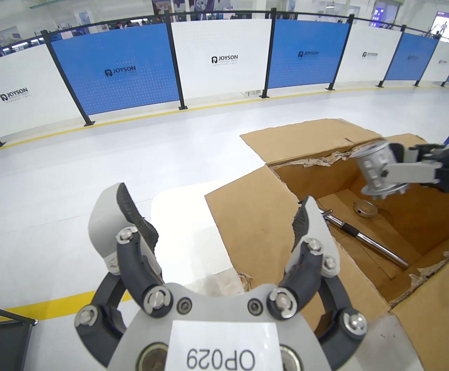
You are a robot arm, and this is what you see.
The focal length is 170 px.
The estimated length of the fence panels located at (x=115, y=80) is 139.1 centimeters.
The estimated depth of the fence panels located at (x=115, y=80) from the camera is 218.1 centimeters.
